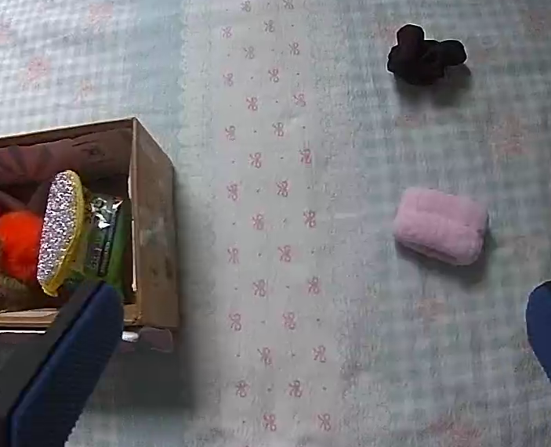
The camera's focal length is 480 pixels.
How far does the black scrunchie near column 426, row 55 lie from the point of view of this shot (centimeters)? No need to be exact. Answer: 41 centimeters
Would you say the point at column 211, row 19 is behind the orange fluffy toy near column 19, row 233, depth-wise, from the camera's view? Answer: yep
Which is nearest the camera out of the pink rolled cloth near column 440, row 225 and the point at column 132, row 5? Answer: the pink rolled cloth near column 440, row 225
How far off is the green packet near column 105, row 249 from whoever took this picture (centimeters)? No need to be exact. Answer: 41 centimeters
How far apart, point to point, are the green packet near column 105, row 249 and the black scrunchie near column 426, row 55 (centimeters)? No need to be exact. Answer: 34 centimeters
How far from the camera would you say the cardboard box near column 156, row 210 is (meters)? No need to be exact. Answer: 0.39 meters
